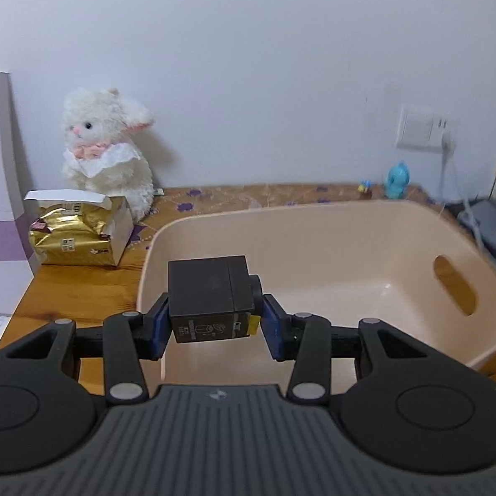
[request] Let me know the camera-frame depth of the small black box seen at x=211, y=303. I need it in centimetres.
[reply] 13.1
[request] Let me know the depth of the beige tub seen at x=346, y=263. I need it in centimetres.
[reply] 33.6
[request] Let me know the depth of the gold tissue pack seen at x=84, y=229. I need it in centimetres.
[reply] 39.9
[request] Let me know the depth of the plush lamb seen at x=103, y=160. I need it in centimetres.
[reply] 43.6
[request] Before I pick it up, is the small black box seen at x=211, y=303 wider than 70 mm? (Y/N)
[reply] N.
